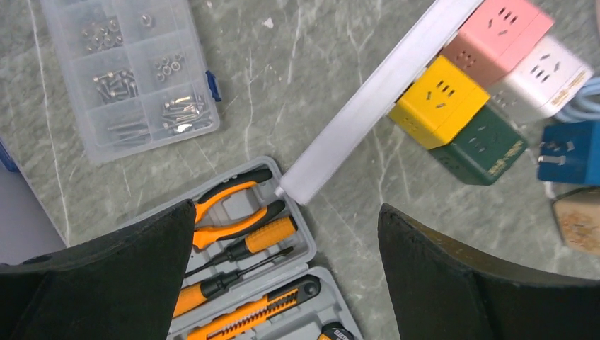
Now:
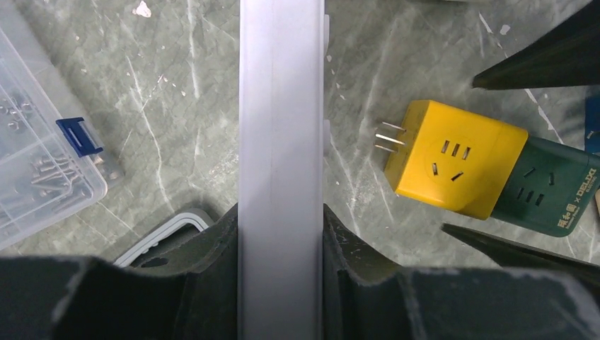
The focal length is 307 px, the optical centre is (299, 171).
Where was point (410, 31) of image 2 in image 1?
hidden
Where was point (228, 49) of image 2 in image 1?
[317, 56]
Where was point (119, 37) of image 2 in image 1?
[248, 36]
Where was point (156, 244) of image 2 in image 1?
[235, 176]
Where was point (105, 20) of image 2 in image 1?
[242, 24]
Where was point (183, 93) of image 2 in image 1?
[280, 78]
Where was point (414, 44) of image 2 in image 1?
hidden
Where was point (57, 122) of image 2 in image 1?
[206, 72]
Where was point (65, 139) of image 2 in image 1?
[206, 84]
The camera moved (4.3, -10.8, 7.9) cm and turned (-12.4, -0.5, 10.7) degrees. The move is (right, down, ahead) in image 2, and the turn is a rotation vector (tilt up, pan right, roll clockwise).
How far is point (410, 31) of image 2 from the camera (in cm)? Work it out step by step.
In image 1: hidden, so can't triangulate
Depth ≈ 21.8 cm
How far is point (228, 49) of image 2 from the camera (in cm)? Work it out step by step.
In image 1: (317, 56)
Lens distortion: small
Corrected for the turn = (317, 56) rotated by (12.4, 0.5, -10.7) degrees = (291, -29)
Disparity in y = -29 − 49 = -78 px
Pixels from centre = -29 − 171 = -200 px
Depth = (focal length × move down − pixels from centre × move ahead) / disparity = (307 × (-10.8) − (-200) × 7.9) / (-78) = (-3315.6 − (-1580)) / (-78) = -1735.6 / (-78) = 22.3 cm
